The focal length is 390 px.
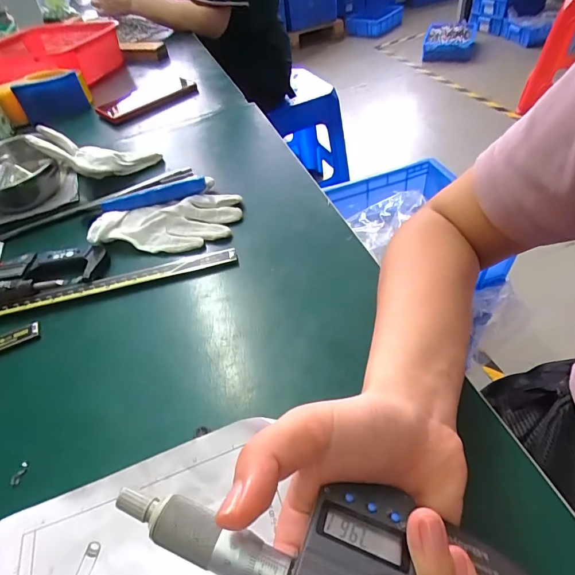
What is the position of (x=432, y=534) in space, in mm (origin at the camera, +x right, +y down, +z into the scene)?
(53, 91, 143)

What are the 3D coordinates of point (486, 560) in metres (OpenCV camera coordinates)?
(0.081, 0.112, 0.159)

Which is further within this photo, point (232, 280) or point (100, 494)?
point (232, 280)

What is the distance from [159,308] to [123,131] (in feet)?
1.241

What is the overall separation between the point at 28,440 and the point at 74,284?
138 mm

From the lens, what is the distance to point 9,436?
284mm

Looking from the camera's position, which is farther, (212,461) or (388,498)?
(212,461)

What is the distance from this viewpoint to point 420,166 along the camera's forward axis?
2.743ft

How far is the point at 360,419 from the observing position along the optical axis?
16.8 cm

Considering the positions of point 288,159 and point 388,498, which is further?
point 288,159

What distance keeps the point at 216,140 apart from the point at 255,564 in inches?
20.14

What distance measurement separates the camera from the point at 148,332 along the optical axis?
1.079ft

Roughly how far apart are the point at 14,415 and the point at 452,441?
0.306 meters

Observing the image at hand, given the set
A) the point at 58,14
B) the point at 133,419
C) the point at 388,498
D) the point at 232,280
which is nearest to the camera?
the point at 388,498

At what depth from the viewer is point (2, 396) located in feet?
0.993

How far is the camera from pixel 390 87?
92.44 inches

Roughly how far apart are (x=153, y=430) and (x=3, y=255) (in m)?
0.296

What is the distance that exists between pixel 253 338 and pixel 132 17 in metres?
0.864

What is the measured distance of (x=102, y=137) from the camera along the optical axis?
593 millimetres

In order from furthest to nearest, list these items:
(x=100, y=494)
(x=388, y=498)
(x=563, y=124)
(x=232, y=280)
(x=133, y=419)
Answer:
1. (x=232, y=280)
2. (x=133, y=419)
3. (x=100, y=494)
4. (x=563, y=124)
5. (x=388, y=498)

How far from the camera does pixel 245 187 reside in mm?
465

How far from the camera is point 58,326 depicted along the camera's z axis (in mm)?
338

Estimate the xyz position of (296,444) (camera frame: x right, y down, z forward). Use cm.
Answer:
(0.4, 6.3, 15.7)
